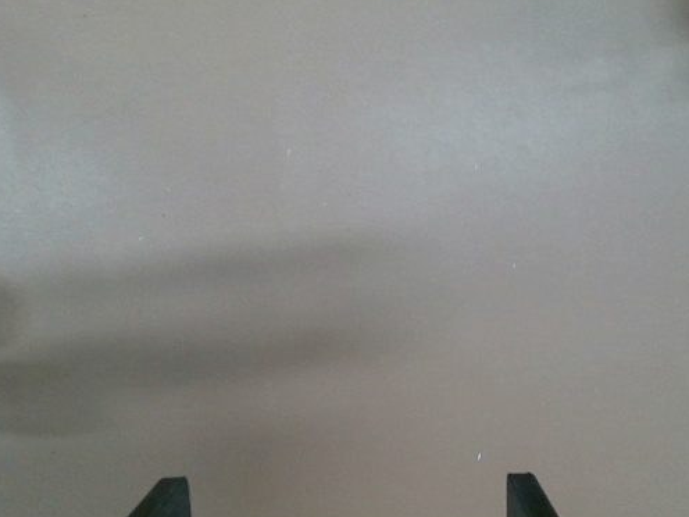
The distance from the surface at (x=43, y=495) to the surface at (x=239, y=148) is forty-eight centimetres.
Along the camera's viewing axis, the surface at (x=43, y=495) is sixty-five centimetres out.
The camera sees the surface at (x=156, y=320) at a depth of sixty-one centimetres.
Judging by eye, the surface at (x=203, y=342) is sixty-one centimetres from the camera.
Measured from the camera, the surface at (x=513, y=181) is fifty-five centimetres away.
Measured in 3D, the distance from the surface at (x=203, y=342) to the surface at (x=513, y=181) is thirty-eight centimetres.
